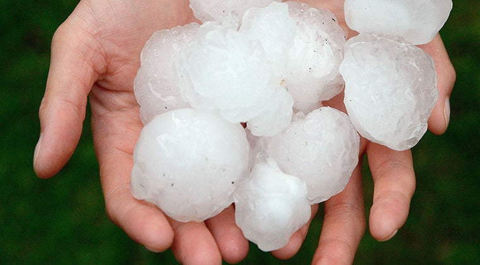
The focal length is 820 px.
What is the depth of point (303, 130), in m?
0.351
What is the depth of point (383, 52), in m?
0.359
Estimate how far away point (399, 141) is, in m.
0.353
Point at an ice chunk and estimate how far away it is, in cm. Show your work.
Position in the image: (189, 163)
Edges: (132, 188), (246, 140)
Apparent span = √((246 − 132)² + (188 − 140)²) = 124 px
Physical span ≈ 5.0 cm
Distance from the camera = focal length × physical span ÷ apparent span = 820 × 5.0 ÷ 124 = 33.1 cm
